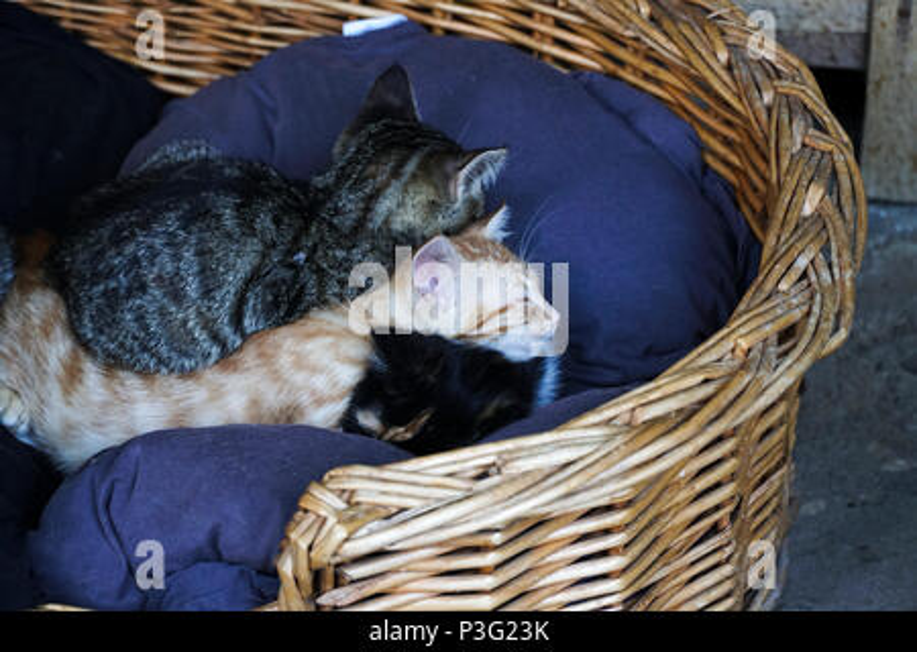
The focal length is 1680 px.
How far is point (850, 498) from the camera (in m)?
1.134
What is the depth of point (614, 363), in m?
0.966
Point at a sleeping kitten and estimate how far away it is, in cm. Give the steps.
Position in the image: (257, 237)
Edge pixels: (70, 306), (502, 151)
Span in the image = √((502 − 70)² + (306 − 151)²) = 459 px
Actual span ≈ 26.5 cm
Distance = focal length × actual span / span in the image = 1680 × 26.5 / 459 = 97.0 cm
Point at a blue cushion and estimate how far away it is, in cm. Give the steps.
Position in the image: (553, 176)
Edge pixels: (210, 84), (748, 280)
Span in the image = √((748 − 210)² + (280 − 84)²) = 573 px
Actual span ≈ 34.8 cm
Distance = focal length × actual span / span in the image = 1680 × 34.8 / 573 = 102.0 cm
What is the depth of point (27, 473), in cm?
90.5
